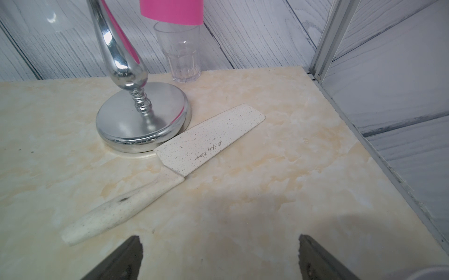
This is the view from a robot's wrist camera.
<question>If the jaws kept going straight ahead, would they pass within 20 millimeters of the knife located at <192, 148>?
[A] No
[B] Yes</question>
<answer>A</answer>
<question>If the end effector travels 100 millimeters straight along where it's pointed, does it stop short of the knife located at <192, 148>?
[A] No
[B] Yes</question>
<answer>B</answer>
